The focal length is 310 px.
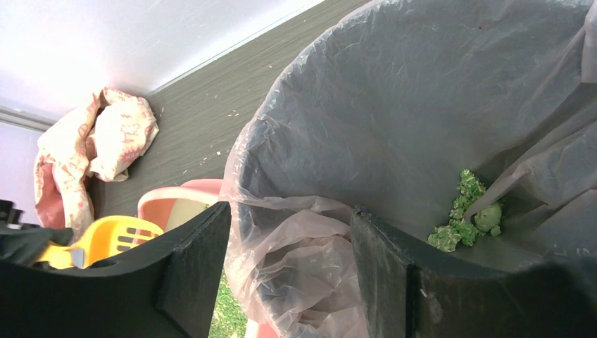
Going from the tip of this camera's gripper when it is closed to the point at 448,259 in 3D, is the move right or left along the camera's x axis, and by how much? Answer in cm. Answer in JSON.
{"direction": "right", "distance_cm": 4.4}

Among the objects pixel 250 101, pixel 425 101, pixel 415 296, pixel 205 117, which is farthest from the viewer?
pixel 205 117

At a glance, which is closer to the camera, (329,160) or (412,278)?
(412,278)

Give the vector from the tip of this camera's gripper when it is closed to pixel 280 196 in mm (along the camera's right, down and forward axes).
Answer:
(-7, -1, 72)

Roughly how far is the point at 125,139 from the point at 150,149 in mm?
62

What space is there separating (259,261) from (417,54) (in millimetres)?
169

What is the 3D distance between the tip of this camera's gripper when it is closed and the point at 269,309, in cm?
6.6

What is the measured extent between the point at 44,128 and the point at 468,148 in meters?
0.981

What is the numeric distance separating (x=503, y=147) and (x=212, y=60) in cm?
57.1

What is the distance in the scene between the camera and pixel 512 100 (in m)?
0.195

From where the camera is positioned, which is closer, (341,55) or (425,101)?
(341,55)

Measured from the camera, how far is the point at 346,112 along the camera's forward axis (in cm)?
23.0

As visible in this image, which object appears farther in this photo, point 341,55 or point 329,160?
point 329,160

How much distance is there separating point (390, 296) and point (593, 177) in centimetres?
15.5

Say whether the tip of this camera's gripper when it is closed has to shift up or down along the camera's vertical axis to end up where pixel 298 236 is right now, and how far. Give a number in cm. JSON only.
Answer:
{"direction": "down", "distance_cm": 2.4}

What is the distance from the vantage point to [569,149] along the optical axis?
0.163 meters

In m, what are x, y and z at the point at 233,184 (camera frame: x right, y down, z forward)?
(-0.041, 0.008, 0.204)

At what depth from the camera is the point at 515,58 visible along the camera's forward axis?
0.172 meters

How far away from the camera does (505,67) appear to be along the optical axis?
0.181 metres

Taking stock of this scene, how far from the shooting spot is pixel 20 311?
40mm

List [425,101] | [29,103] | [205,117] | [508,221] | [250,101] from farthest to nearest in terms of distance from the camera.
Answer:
1. [29,103]
2. [205,117]
3. [250,101]
4. [508,221]
5. [425,101]

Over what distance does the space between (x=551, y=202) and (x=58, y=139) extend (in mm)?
801

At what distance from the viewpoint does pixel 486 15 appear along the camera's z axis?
0.538 feet

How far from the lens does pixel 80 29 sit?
0.549 metres

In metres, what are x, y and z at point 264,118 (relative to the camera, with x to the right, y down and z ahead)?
(-0.021, -0.037, 0.207)

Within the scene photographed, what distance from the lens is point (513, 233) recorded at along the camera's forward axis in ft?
0.916

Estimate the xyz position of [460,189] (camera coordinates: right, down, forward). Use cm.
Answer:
(17.6, 1.7, 32.2)
